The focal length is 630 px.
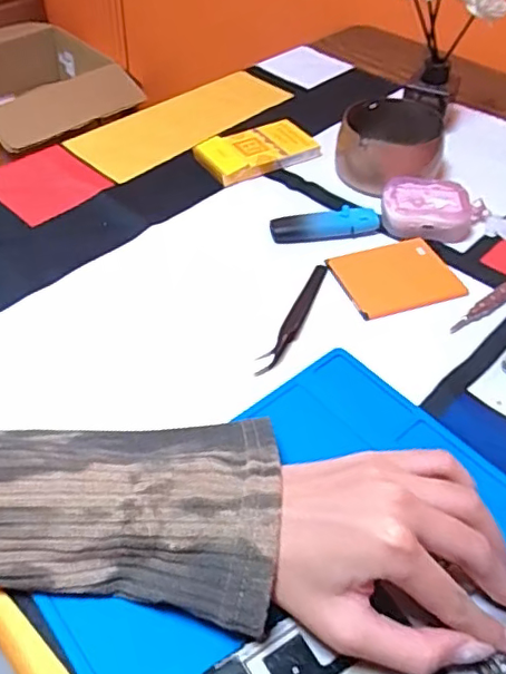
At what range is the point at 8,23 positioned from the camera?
1255 mm

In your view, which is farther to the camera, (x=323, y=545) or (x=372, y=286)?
(x=372, y=286)

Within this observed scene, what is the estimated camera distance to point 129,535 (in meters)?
0.291

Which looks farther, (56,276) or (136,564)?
(56,276)

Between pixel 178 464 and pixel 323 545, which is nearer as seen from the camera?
pixel 323 545

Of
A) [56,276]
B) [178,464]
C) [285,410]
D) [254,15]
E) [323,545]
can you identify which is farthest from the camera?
[254,15]

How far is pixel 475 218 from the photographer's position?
51.8 cm

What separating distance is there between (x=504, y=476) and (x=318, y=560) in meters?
0.143

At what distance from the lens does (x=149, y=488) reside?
29.8 cm

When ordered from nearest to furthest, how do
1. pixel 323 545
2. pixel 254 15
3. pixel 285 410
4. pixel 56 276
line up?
pixel 323 545, pixel 285 410, pixel 56 276, pixel 254 15

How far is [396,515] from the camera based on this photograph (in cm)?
27.1

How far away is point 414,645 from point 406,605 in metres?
0.017

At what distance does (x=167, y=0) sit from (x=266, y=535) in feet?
4.811

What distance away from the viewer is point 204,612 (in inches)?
11.25

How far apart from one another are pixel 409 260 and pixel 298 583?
0.275 metres

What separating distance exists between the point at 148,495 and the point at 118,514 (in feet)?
0.052

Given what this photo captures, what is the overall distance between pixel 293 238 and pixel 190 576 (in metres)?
0.276

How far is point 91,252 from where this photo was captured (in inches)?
18.65

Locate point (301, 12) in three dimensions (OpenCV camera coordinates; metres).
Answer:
(0.114, -0.758, 1.444)

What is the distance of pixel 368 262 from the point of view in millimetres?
480

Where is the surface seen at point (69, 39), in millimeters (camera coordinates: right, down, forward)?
(-369, -600, 1212)

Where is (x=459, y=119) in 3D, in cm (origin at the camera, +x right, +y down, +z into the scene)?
(20.4, -21.6, 63.3)

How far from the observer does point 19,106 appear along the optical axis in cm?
112.8
